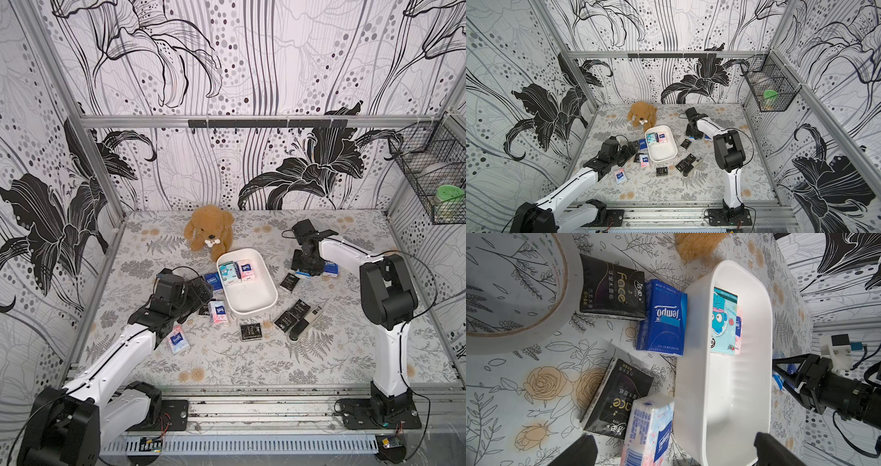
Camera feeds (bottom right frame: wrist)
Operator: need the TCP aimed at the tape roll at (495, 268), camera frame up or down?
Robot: up
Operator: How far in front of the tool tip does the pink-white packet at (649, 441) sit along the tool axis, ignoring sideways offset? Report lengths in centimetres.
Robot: 3.8
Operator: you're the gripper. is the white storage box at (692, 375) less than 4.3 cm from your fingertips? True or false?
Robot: False
